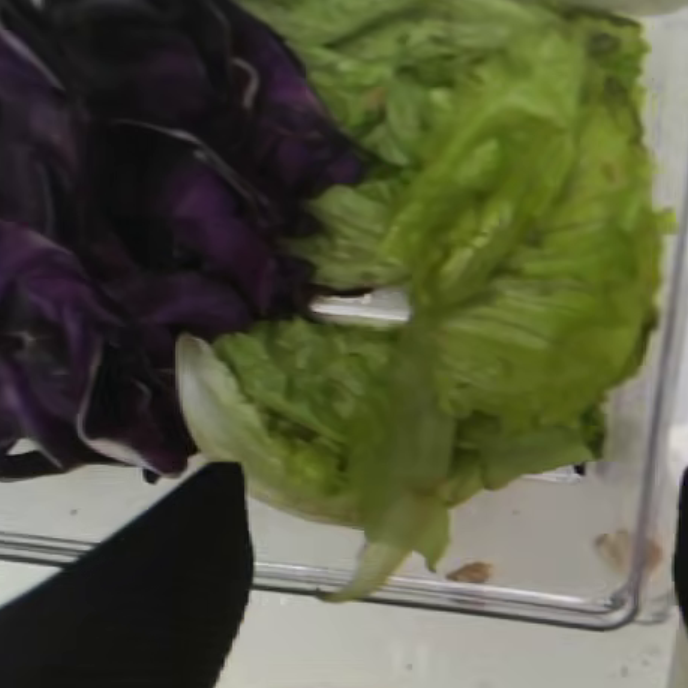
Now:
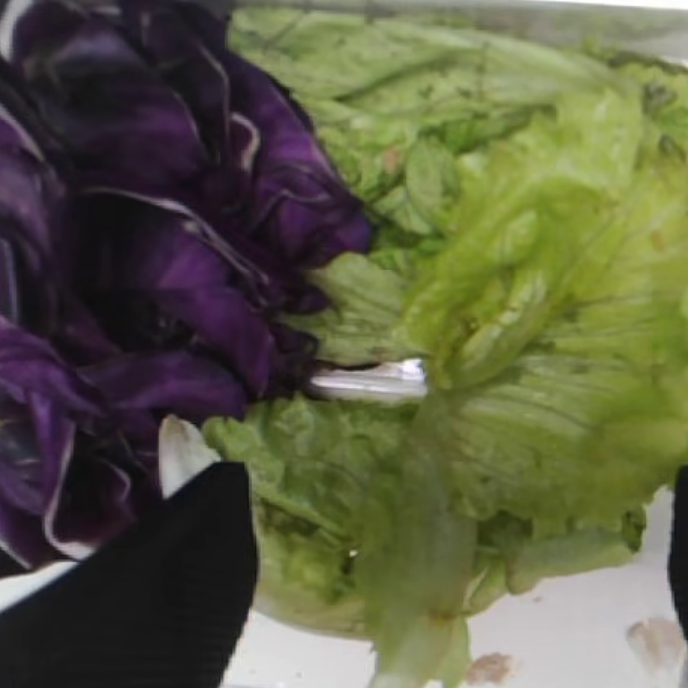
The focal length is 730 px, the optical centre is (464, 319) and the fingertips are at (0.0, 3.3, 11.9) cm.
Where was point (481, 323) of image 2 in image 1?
[457, 248]
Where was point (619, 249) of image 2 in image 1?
[574, 177]
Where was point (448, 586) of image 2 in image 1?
[429, 470]
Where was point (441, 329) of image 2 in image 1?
[419, 249]
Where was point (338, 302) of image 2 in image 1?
[330, 229]
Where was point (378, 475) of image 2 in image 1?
[369, 388]
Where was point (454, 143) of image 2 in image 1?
[428, 82]
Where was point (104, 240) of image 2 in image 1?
[125, 167]
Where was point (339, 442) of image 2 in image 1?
[335, 359]
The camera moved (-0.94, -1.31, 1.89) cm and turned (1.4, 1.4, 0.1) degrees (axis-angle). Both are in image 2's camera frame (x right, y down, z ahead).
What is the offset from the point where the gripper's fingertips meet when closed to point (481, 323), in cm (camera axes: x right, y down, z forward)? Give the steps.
Match in image 1: (457, 248)
Lens distortion: small
Corrected for the turn = (457, 248) rotated by (-1.4, -1.4, -0.1) degrees = (439, 266)
Parallax in y = 266 − 323 = -57 px
Pixels from centre = 266 − 319 = -53 px
Depth = (focal length × move down − pixels from centre × move ahead) ÷ parallax = (730 × (-1.31) − (-53) × 1.89) ÷ (-57) = (-956.3 − (-100.17)) ÷ (-57) = -856.13 ÷ (-57) = 15.0 cm
Right of the camera = (x − centre x) × depth ÷ focal length = (481 − 464) × 15.0 ÷ 730 = 0.3 cm
Down from the camera = (y − centre y) × depth ÷ focal length = (323 − 319) × 15.0 ÷ 730 = 0.1 cm
From the fingertips = (right, down, depth) − fingertips = (0.3, 0.1, 15.0) − (0.0, 3.3, 11.9) = (0.3, -3.2, 3.1) cm
Between the fingers? no
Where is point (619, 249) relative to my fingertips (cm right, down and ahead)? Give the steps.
Match in image 1: (574, 177)
Lens distortion: small
Corrected for the turn = (574, 177) rotated by (-1.4, -1.4, -0.1) degrees = (555, 196)
Parallax in x = 555 − 619 = -64 px
Pixels from centre = 555 − 464 = 91 px
Depth = (focal length × move right − pixels from centre × move ahead) ÷ parallax = (730 × (-0.94) − 91 × 1.89) ÷ (-64) = (-686.2 − 171.99) ÷ (-64) = -858.19 ÷ (-64) = 13.4 cm
Right of the camera = (x − centre x) × depth ÷ focal length = (619 − 464) × 13.4 ÷ 730 = 2.8 cm
Down from the camera = (y − centre y) × depth ÷ focal length = (249 − 319) × 13.4 ÷ 730 = -1.3 cm
From the fingertips = (right, down, depth) − fingertips = (2.8, -1.3, 13.4) − (0.0, 3.3, 11.9) = (2.8, -4.6, 1.5) cm
Between the fingers? no
